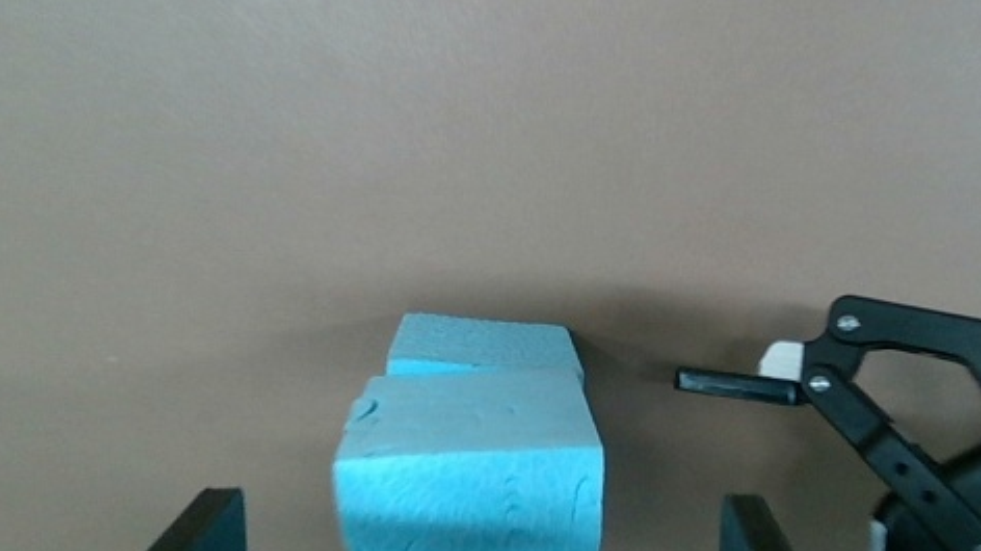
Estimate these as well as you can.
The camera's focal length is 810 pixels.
Q: How far to the left or right of where the gripper is pointing is the top block at column 472, row 541? Give it in cm.
A: Left: 0.3 centimeters.
